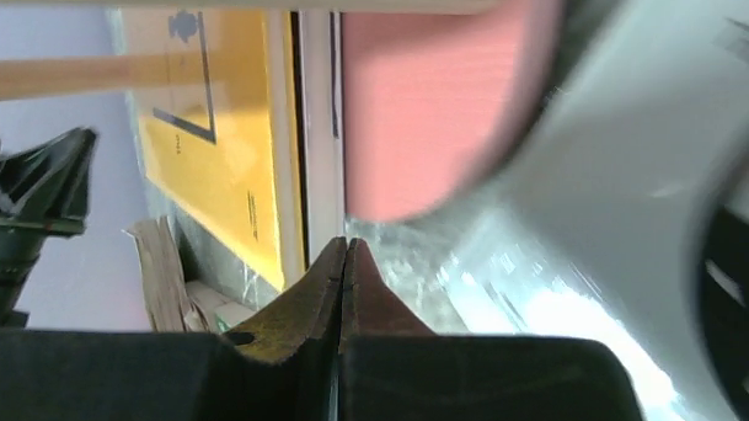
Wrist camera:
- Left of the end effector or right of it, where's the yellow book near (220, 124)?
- Left
